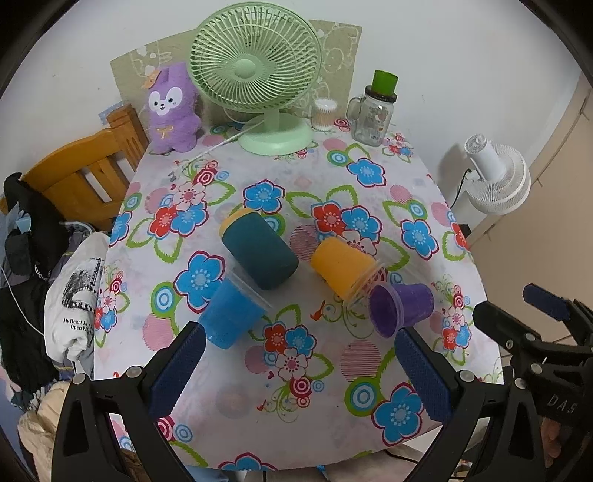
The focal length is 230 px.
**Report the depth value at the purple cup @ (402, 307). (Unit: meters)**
Depth: 0.240 meters.

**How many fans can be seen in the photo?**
There are two fans.

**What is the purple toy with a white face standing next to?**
The green fan

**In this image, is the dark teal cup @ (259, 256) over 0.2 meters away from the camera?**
Yes.

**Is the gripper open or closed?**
Open

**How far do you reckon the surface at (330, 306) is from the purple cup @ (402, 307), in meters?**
It comes to 0.105 meters.

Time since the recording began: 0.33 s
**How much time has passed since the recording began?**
0.33 s

